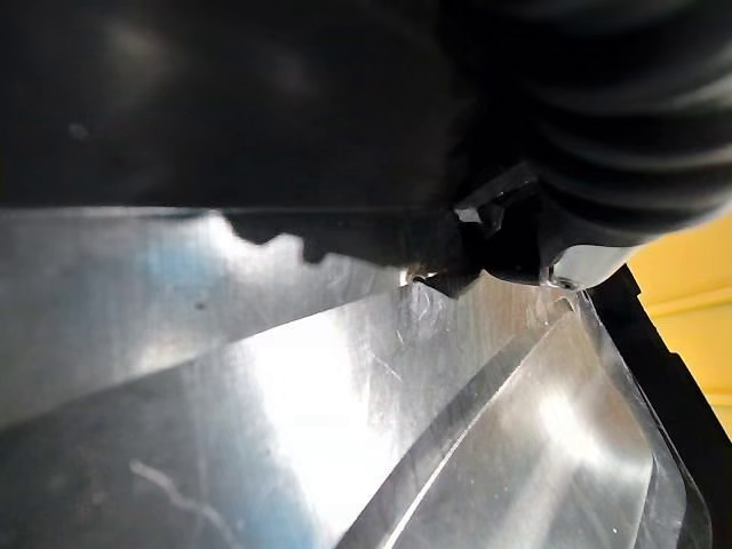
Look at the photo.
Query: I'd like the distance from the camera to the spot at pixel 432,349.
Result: ~3.5 inches.
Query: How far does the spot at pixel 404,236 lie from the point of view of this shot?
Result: ~3.3 inches.
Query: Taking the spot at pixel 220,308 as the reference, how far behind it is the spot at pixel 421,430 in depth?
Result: ~1.0 inches.
